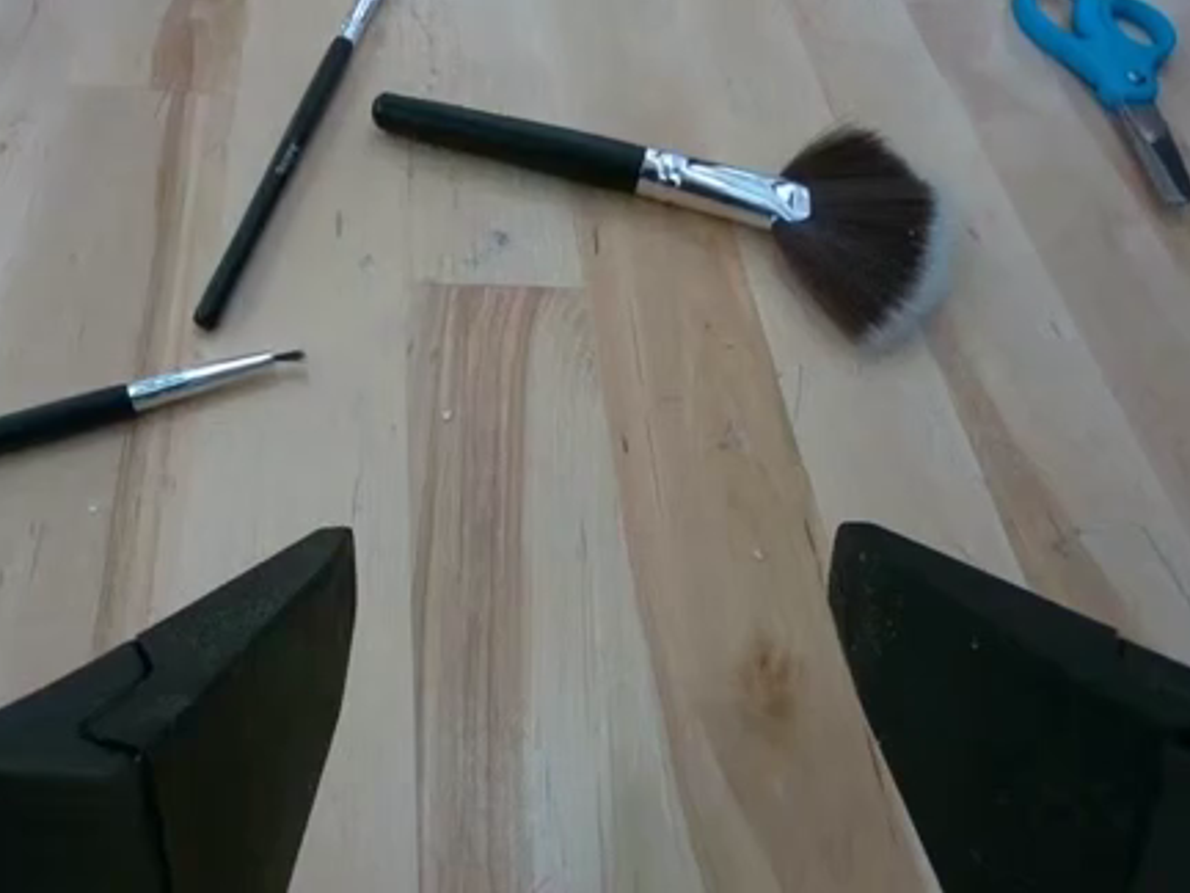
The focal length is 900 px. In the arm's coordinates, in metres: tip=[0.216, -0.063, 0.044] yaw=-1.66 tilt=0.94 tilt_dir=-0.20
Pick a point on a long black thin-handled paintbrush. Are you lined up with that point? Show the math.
Long black thin-handled paintbrush: pixel (50, 423)
Going straight down, the gripper lands at: (523, 695)
Error right in the image ≈ -0.092 m
Error up in the image ≈ 0.047 m
Image right, in the arm's axes = (cos(yaw), sin(yaw)) = (cos(-1.66), sin(-1.66)) = (-0.089, -0.996)
Image up, in the arm's axes = (-sin(yaw), cos(yaw)) = (0.996, -0.089)
Move = error right × image right + error up × image up = -0.092 × (-0.089, -0.996) + 0.047 × (0.996, -0.089) = (0.055, 0.087) m
New position = tip + move = (0.216, -0.063) + (0.055, 0.087) = (0.271, 0.024) m
Length of the move = √(0.055² + 0.087²) = 0.103 m
Lined up (within 0.02 m)? 0.103 ≥ 0.02, so no
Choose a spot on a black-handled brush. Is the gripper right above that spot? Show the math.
Black-handled brush: pixel (847, 208)
Going straight down, the gripper lands at: (523, 695)
Error right in the image ≈ 0.082 m
Error up in the image ≈ 0.121 m
Image right, in the arm's axes = (cos(yaw), sin(yaw)) = (cos(-1.66), sin(-1.66)) = (-0.089, -0.996)
Image up, in the arm's axes = (-sin(yaw), cos(yaw)) = (0.996, -0.089)
Move = error right × image right + error up × image up = 0.082 × (-0.089, -0.996) + 0.121 × (0.996, -0.089) = (0.113, -0.092) m
New position = tip + move = (0.216, -0.063) + (0.113, -0.092) = (0.329, -0.155) m
Length of the move = √(0.113² + (-0.092)²) = 0.146 m
Lined up (within 0.02 m)? 0.146 ≥ 0.02, so no
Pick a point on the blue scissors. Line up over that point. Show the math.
Blue scissors: pixel (1117, 62)
Going straight down, the gripper lands at: (523, 695)
Error right in the image ≈ 0.198 m
Error up in the image ≈ 0.210 m
Image right, in the arm's axes = (cos(yaw), sin(yaw)) = (cos(-1.66), sin(-1.66)) = (-0.089, -0.996)
Image up, in the arm's axes = (-sin(yaw), cos(yaw)) = (0.996, -0.089)
Move = error right × image right + error up × image up = 0.198 × (-0.089, -0.996) + 0.210 × (0.996, -0.089) = (0.192, -0.216) m
New position = tip + move = (0.216, -0.063) + (0.192, -0.216) = (0.408, -0.279) m
Length of the move = √(0.192² + (-0.216)²) = 0.289 m
Lined up before moving (within 0.02 m)? 0.289 ≥ 0.02, so no
